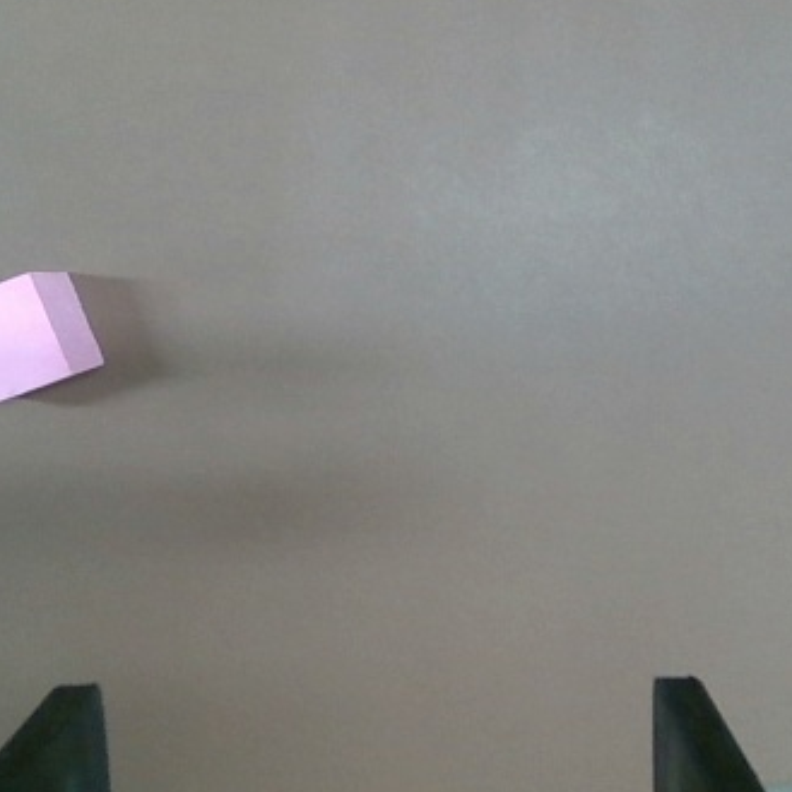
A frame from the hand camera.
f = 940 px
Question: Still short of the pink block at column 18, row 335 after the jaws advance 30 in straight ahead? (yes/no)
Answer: no

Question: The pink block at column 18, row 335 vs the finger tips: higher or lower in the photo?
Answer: In the photo, the pink block at column 18, row 335 appears higher than the finger tips.

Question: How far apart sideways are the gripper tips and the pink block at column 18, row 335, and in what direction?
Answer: Close to 214 mm left.

